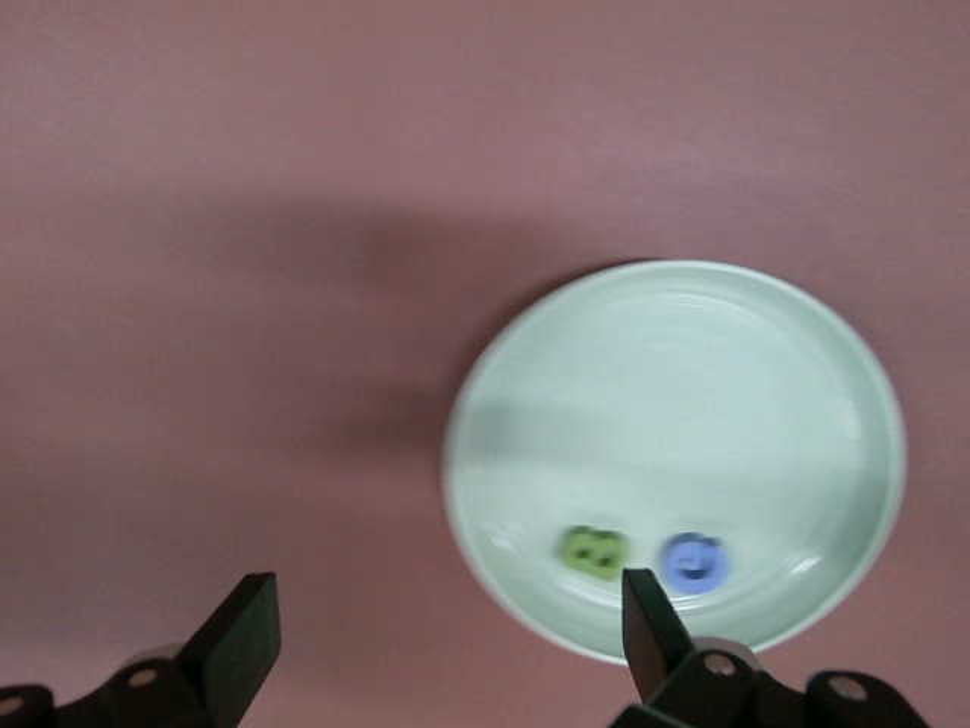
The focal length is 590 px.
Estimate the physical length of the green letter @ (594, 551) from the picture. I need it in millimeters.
Around 33 millimeters long.
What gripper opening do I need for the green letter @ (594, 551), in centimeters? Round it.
Just about 2 centimeters.
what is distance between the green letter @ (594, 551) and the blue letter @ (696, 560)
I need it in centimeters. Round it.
Close to 5 centimeters.
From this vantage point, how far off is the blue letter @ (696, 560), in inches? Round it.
The camera is 11 inches from the blue letter @ (696, 560).
